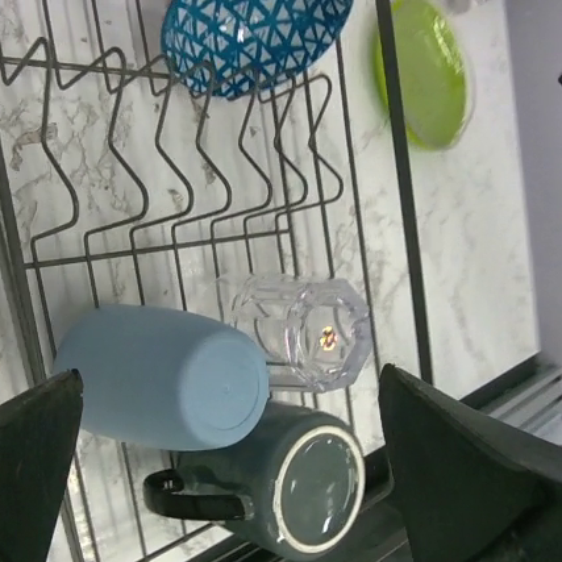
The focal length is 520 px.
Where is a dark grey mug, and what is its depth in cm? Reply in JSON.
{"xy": [284, 487], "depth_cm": 27.5}
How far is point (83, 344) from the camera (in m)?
0.271
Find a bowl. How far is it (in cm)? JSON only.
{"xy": [241, 45], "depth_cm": 35.1}
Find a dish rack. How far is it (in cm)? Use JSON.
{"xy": [132, 190], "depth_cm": 34.1}
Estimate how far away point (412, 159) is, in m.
0.530
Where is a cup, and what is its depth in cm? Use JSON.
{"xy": [177, 381], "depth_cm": 21.6}
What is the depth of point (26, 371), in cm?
30.0
